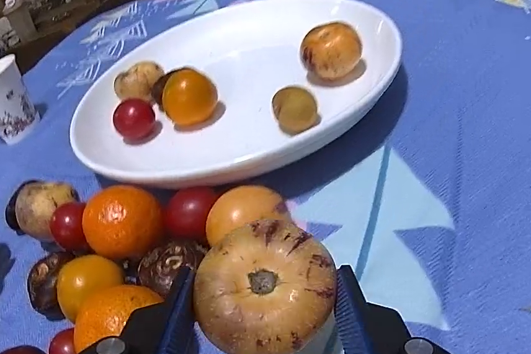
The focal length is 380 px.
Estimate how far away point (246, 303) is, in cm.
10.8
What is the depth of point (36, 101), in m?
0.438
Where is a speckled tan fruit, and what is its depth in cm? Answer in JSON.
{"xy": [265, 286], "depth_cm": 11.1}
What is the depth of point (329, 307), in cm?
11.3
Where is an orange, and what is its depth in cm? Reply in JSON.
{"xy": [121, 219], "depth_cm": 17.7}
